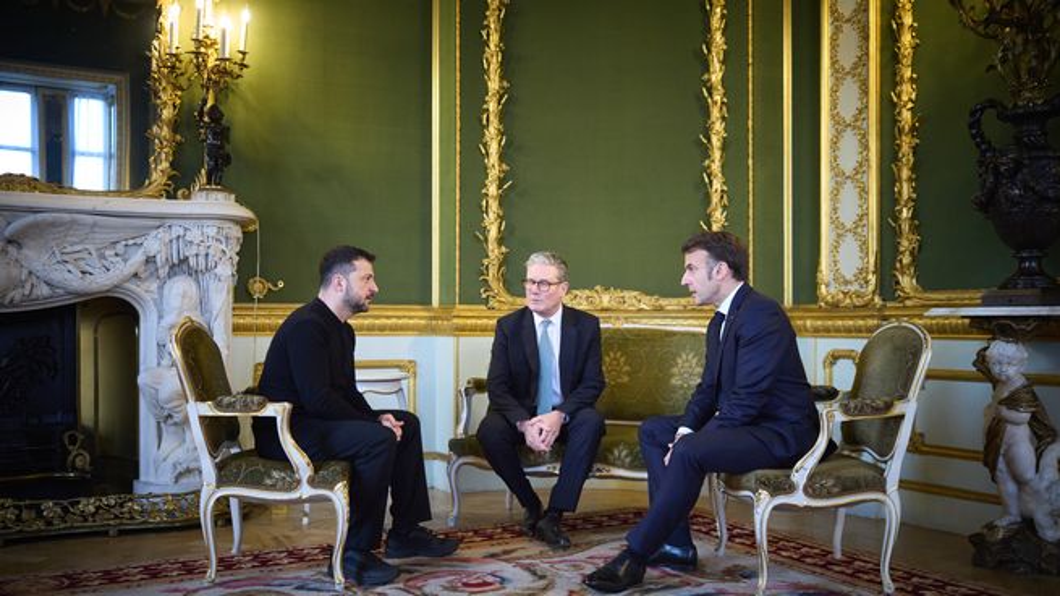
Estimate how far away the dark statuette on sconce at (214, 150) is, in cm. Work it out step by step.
Edge pixels: (213, 104), (219, 187)
Real size ~ 40.1 cm
Apparent size = sqrt((219 - 213)**2 + (187 - 104)**2) = 83 px
Focal length ~ 1060 px
Depth = focal length * real size / apparent size = 1060 * 40.1 / 83 = 512.1 cm
